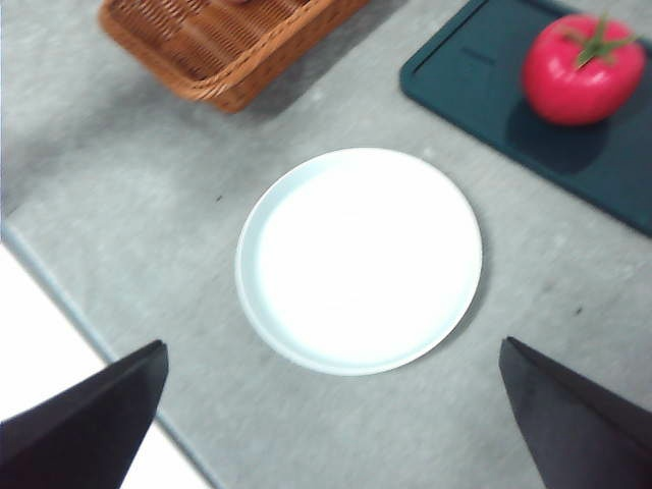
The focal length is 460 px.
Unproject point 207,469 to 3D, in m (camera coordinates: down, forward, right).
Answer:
(0.157, 0.320, -0.088)

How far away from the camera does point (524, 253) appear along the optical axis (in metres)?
0.342

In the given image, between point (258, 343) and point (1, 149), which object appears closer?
point (258, 343)

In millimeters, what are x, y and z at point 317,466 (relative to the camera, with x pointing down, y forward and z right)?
(149, 309, -11)

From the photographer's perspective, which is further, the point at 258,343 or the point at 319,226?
the point at 319,226

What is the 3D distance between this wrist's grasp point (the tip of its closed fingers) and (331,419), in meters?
0.217

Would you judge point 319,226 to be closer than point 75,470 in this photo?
No

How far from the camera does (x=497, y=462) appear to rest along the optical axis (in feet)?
0.955

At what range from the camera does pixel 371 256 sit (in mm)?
358

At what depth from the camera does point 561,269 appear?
333mm

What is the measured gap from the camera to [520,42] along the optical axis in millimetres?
418

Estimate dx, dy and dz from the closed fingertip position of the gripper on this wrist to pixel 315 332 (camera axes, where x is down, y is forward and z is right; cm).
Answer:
(3.7, 21.8, -1.5)

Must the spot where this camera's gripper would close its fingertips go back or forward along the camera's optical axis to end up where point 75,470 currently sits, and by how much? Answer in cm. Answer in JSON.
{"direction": "back", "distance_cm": 3.7}

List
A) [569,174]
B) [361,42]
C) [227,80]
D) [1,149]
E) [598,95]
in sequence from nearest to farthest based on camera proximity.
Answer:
1. [598,95]
2. [569,174]
3. [227,80]
4. [361,42]
5. [1,149]

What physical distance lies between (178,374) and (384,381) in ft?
0.513

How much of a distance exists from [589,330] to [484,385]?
8.1 centimetres

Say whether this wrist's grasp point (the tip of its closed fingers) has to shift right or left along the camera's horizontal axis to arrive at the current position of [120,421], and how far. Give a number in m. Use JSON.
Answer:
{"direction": "left", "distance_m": 0.047}

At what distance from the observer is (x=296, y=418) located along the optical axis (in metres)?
0.323

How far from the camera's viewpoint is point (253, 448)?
0.320 m

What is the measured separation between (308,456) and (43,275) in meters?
0.284

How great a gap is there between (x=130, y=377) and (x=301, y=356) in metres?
0.230

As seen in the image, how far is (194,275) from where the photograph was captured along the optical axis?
0.383 m

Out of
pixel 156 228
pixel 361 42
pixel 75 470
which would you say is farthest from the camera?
pixel 361 42

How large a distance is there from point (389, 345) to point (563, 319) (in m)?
0.121

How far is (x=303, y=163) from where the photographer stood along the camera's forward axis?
410mm

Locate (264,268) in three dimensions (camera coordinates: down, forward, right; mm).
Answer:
(20, 368, -56)

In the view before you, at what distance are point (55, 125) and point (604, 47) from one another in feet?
1.668
